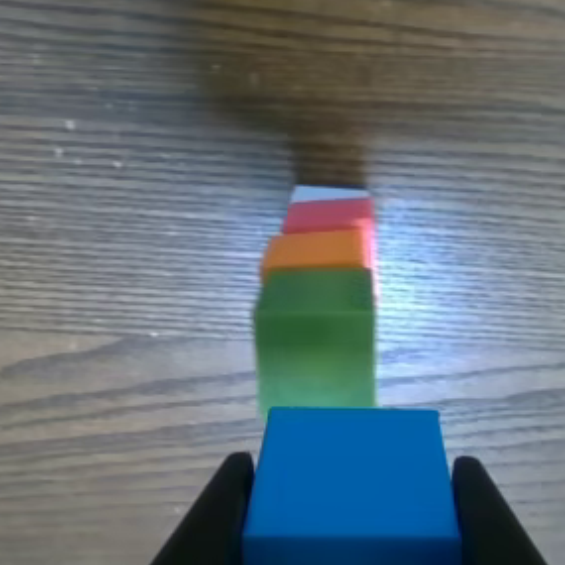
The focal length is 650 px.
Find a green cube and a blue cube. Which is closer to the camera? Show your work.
Green cube: pixel (314, 336), depth ≈ 14.2 cm
Blue cube: pixel (351, 514), depth ≈ 8.0 cm
Compare the depths: 8.0 < 14.2
Closer: blue cube
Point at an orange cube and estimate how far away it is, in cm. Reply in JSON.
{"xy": [318, 254], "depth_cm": 16.2}
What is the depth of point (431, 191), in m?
0.228
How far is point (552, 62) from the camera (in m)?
0.213
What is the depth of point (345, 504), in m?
0.082
